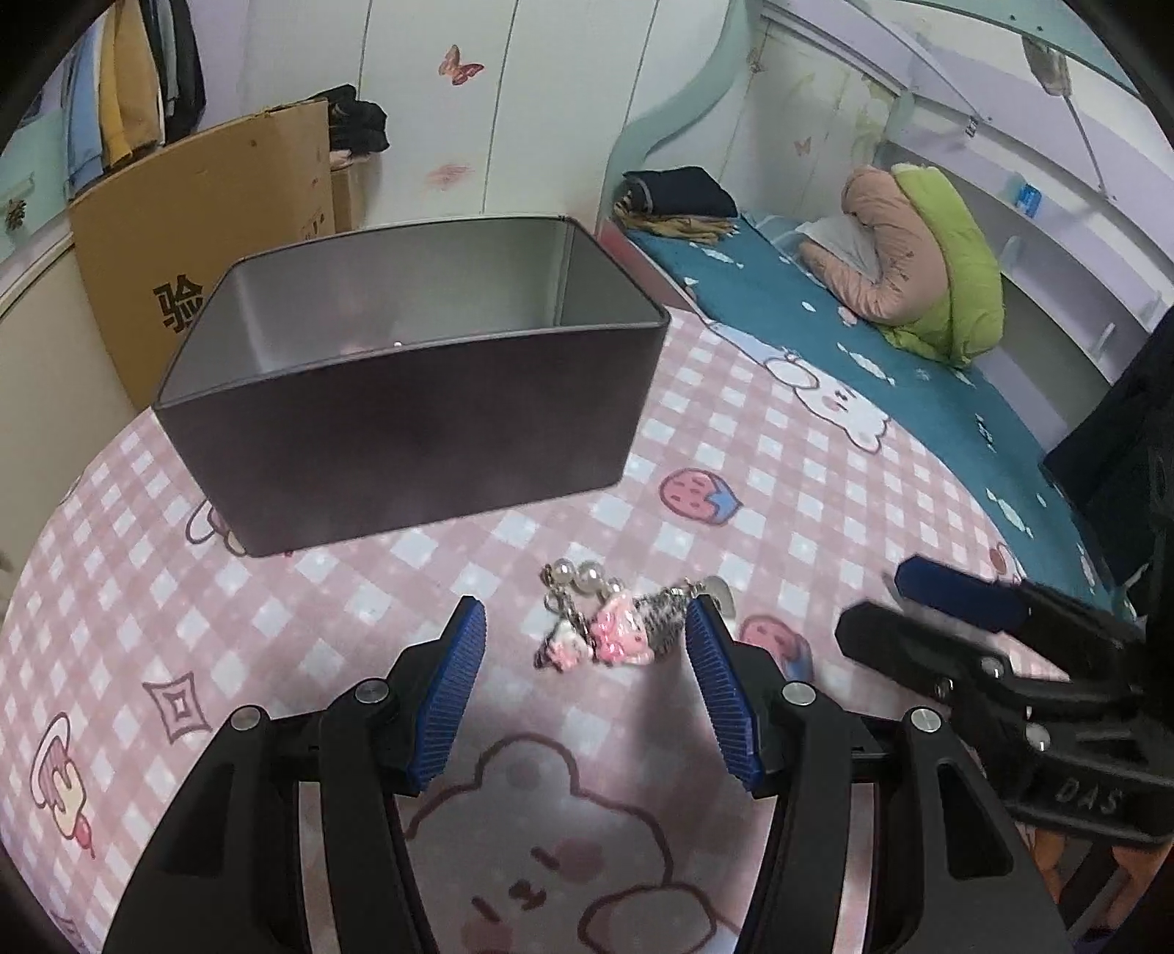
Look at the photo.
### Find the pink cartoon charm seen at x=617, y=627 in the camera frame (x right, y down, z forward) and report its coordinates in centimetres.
(0.8, 3.7, 12.1)

